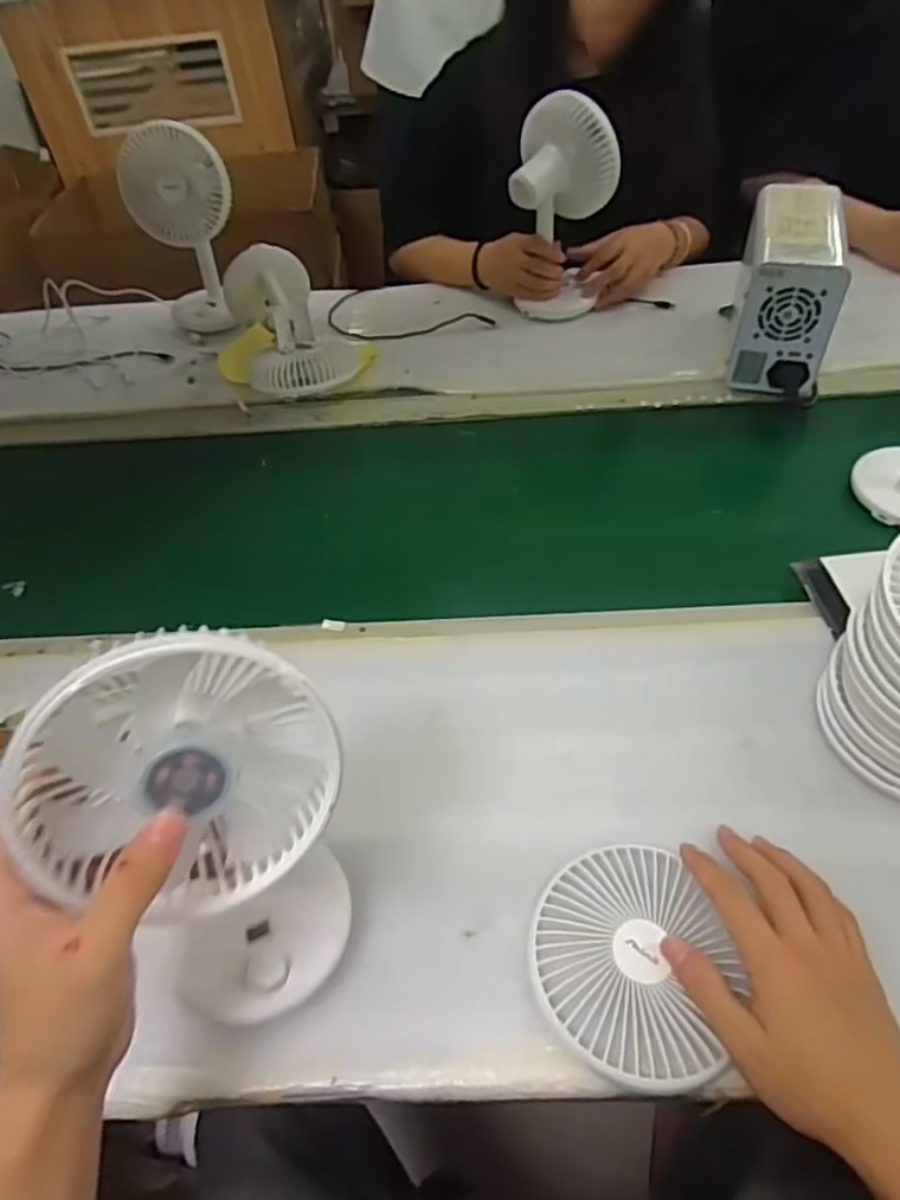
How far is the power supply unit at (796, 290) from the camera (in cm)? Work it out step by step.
Endpoints: (814, 182), (770, 395)
Actual size ≈ 23.9 cm
Size in the image = √((814 − 770)² + (395 − 182)²) = 217 px
Focal length ≈ 700 px
Distance from the camera = focal length × actual size / size in the image = 700 × 23.9 / 217 = 77.1 cm
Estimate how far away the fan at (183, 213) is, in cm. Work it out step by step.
Endpoints: (145, 122), (233, 329)
Actual size ≈ 29.1 cm
Size in the image = √((233 − 145)² + (329 − 122)²) = 225 px
Distance from the camera = focal length × actual size / size in the image = 700 × 29.1 / 225 = 90.5 cm
